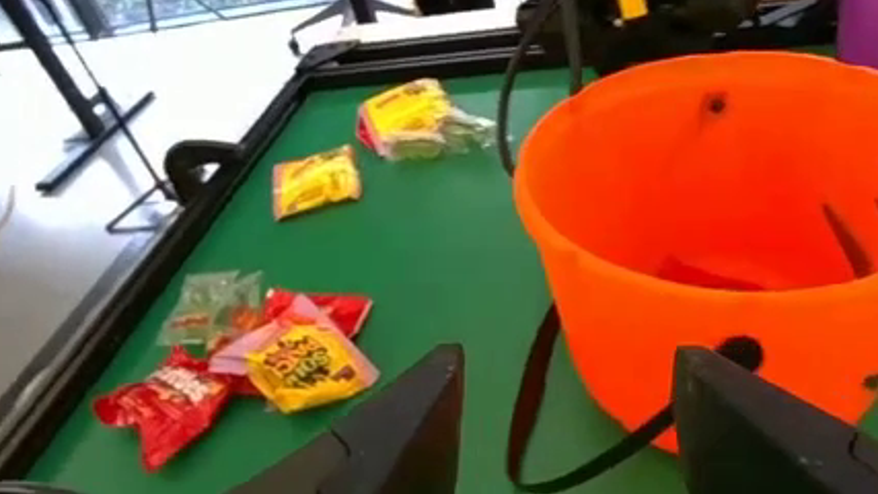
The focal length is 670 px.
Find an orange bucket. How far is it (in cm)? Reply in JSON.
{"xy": [755, 184], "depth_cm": 36.3}
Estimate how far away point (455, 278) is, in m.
0.45
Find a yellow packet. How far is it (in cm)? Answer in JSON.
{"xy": [317, 180], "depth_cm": 55.8}
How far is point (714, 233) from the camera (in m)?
0.39
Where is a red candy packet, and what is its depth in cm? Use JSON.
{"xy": [171, 404], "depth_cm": 39.0}
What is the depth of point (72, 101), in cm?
279.7
